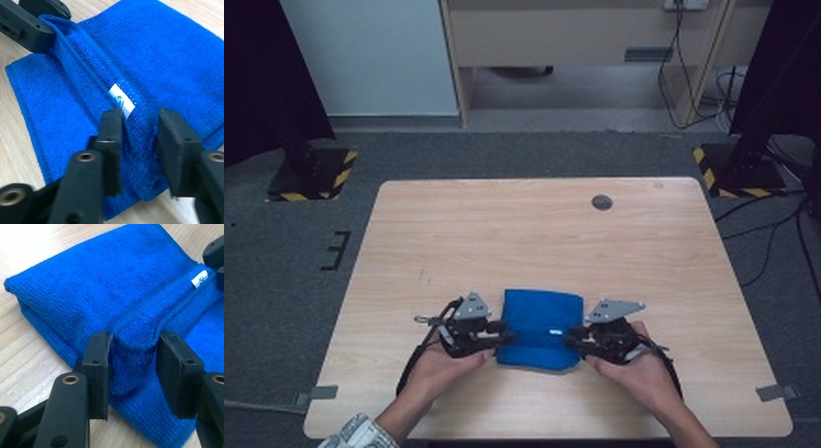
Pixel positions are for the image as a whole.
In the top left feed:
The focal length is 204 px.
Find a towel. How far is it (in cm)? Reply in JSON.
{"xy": [185, 60], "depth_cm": 14.2}
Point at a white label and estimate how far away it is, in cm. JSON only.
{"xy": [120, 100], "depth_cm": 10.2}
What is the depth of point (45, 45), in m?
0.149
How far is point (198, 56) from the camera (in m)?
0.141
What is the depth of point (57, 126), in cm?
12.9
